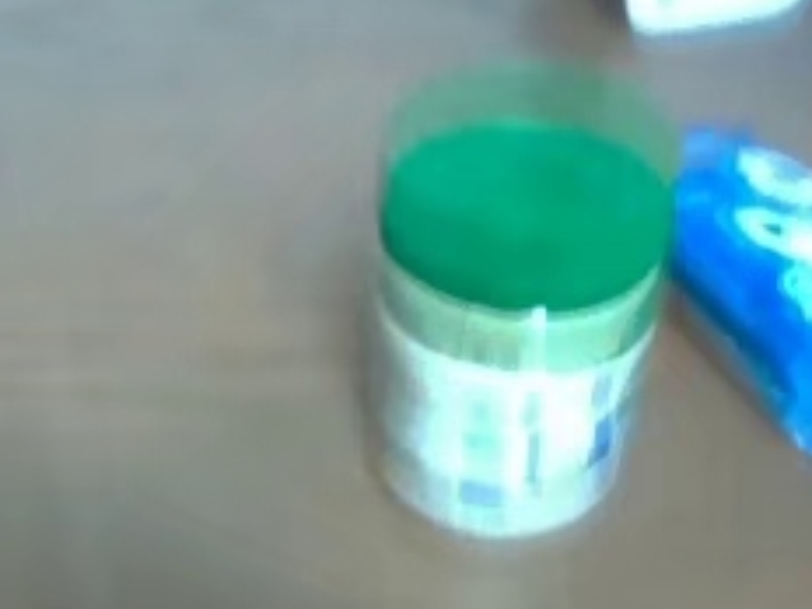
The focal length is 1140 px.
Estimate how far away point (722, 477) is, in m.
0.31
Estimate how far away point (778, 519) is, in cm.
30.2
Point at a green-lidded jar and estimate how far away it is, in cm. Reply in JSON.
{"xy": [533, 145], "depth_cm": 26.8}
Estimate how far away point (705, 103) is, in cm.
44.8
